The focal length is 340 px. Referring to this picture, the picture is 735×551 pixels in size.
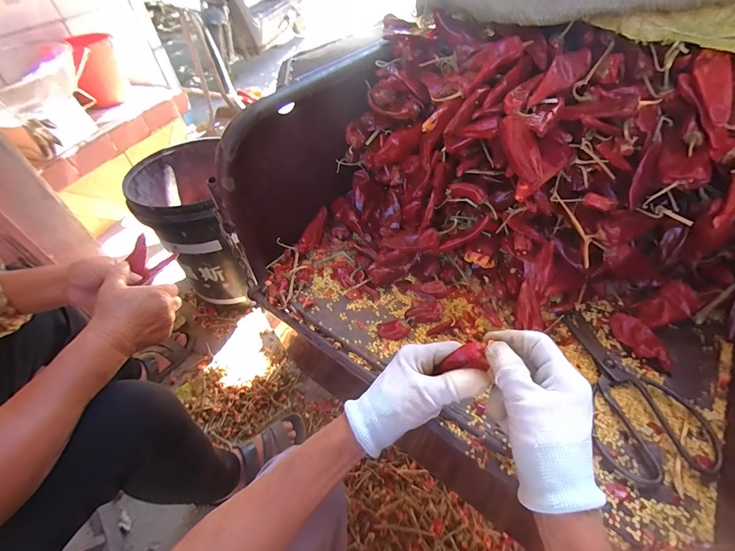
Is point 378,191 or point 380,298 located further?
point 378,191

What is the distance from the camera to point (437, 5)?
42.7cm

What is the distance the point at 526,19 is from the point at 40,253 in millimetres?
1054

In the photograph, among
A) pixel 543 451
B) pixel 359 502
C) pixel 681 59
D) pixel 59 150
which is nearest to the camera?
pixel 543 451

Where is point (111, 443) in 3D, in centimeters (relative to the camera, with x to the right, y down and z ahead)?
(-28.8, 18.9, 38.7)

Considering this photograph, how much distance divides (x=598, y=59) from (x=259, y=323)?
86.8cm

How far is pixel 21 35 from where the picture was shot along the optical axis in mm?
982

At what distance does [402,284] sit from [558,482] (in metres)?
0.29

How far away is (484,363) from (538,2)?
387 mm

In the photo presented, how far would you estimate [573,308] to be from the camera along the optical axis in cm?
41.8

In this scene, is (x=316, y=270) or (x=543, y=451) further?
(x=316, y=270)

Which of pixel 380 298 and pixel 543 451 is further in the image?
pixel 380 298

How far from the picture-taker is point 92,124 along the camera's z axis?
106.8cm

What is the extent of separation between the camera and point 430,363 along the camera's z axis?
1.060ft

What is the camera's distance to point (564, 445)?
240 millimetres

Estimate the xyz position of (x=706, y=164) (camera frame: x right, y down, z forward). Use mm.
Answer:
(350, -115, 356)

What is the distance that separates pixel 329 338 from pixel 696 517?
1.248ft

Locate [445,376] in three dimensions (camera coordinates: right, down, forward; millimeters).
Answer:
(69, 89, 305)

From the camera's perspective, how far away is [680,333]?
1.329ft

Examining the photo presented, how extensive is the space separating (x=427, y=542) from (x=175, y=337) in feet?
2.53

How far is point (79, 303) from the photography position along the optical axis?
511 millimetres

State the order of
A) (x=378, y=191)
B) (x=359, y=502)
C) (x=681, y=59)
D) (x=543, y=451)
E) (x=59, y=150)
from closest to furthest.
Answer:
(x=543, y=451)
(x=681, y=59)
(x=378, y=191)
(x=359, y=502)
(x=59, y=150)

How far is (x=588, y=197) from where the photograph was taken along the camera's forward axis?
39.4 centimetres
